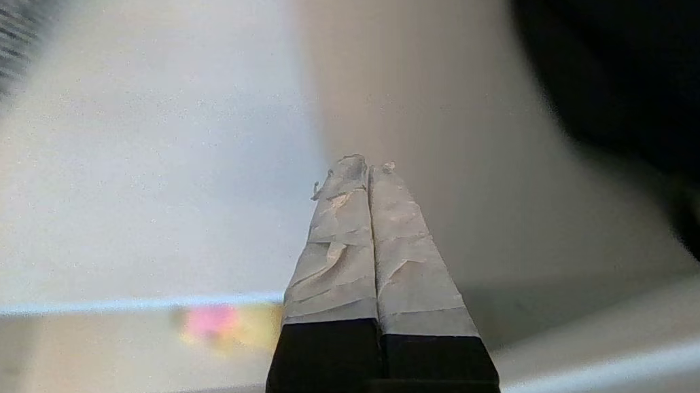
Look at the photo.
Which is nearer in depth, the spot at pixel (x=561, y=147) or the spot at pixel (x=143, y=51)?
The spot at pixel (x=143, y=51).
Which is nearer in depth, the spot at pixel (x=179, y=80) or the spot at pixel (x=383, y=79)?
The spot at pixel (x=179, y=80).
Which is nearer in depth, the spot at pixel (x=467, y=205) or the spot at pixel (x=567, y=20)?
The spot at pixel (x=467, y=205).
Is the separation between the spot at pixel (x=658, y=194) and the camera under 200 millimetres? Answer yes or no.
No.
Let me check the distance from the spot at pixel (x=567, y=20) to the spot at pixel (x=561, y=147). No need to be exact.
167 millimetres.
